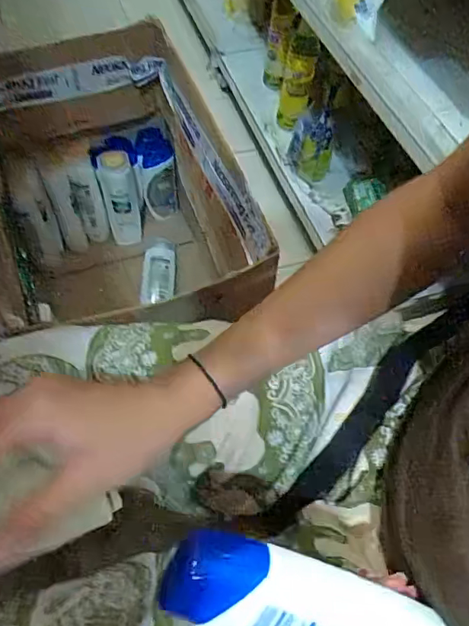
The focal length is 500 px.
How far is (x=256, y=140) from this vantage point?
1.236m

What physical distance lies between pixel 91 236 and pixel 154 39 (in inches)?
13.63

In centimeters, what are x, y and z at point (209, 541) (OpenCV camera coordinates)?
(-1.3, 11.7, 25.5)

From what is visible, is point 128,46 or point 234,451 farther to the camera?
point 128,46

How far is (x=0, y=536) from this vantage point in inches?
9.77

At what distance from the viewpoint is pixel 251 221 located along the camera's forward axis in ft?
1.825

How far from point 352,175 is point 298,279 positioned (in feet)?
3.110

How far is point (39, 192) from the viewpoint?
0.790 m

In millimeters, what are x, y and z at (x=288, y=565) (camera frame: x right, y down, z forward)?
(27, 127, 251)

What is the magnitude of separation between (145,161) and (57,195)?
167 mm

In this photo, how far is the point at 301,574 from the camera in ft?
0.824

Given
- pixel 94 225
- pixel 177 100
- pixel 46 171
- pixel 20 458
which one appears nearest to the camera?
pixel 20 458

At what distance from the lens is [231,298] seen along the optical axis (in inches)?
20.15

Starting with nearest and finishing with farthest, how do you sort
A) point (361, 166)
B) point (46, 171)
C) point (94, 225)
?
point (46, 171), point (94, 225), point (361, 166)

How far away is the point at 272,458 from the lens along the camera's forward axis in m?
0.395

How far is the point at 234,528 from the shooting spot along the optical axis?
423mm

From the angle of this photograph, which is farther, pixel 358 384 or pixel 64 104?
pixel 64 104

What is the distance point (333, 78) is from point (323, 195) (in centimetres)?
26.4

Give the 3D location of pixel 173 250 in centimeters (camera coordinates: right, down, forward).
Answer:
(-11.0, -11.3, 90.0)

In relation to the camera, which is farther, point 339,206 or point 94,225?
point 339,206

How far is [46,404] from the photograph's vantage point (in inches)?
10.52

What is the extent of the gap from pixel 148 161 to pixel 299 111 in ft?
1.677

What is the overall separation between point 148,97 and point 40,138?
0.176m
